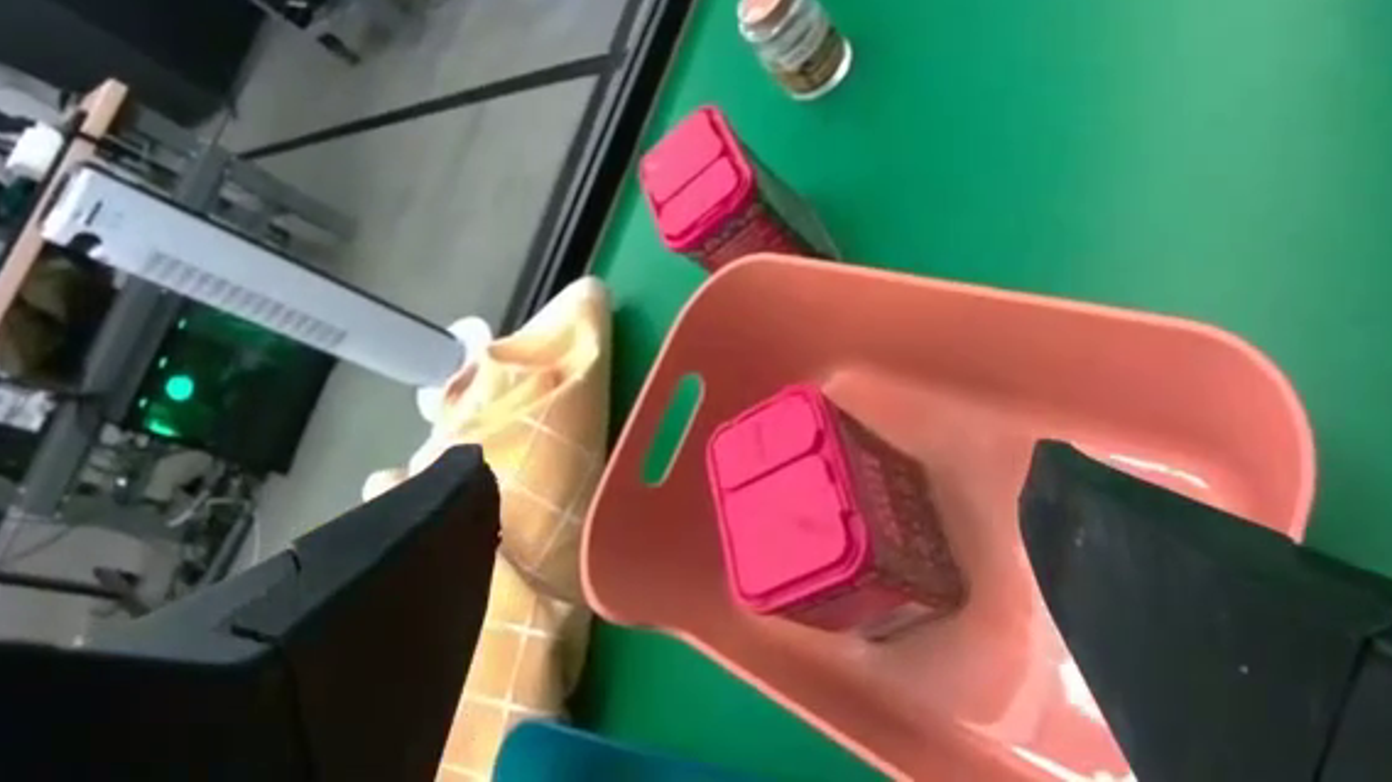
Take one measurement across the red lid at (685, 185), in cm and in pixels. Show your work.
Physical size ≈ 4.7 cm
Opposite edges: (654, 214), (736, 141)
Apparent size = sqrt((736 - 654)^2 + (214 - 141)^2) = 110 px
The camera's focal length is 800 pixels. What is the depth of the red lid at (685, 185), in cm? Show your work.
Distance = focal length * physical size / apparent size = 800 * 4.7 / 110 = 34.2 cm
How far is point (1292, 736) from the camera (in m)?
0.064
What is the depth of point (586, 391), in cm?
40.4
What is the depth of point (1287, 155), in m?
0.275
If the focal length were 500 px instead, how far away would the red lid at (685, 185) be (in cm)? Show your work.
Distance = focal length * physical size / apparent size = 500 * 4.7 / 110 = 21.4 cm
